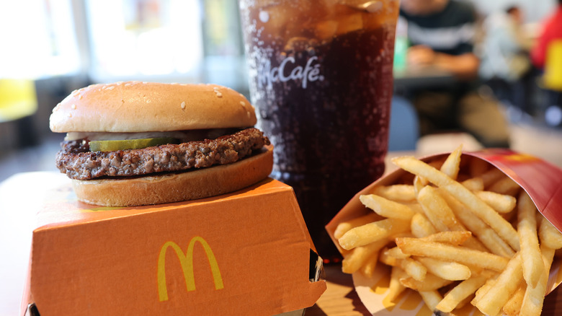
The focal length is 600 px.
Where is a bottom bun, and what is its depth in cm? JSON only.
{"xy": [176, 183], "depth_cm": 27.8}
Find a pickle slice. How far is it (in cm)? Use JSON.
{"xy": [128, 143], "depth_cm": 28.4}
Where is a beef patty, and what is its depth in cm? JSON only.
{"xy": [157, 156], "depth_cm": 27.4}
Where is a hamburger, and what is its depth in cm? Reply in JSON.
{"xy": [158, 142], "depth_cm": 28.6}
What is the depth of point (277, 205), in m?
0.280
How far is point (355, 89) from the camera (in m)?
0.348
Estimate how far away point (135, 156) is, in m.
0.275
